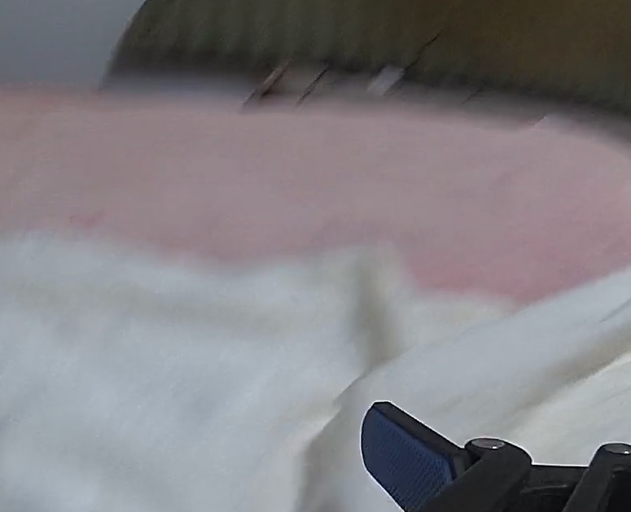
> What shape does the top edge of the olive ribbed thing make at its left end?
It curves downward in a rounded slope at its left end.
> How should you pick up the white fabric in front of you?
Pinch a raised fold gently between your fingers and lift it slowly so it doesn't snag.
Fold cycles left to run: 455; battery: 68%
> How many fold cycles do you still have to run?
455 fold cycles
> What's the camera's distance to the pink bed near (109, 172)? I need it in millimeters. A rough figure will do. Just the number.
471
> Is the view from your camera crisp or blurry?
Most of the scene looks soft and blurry, while the gripper parts at the lower right are sharper.
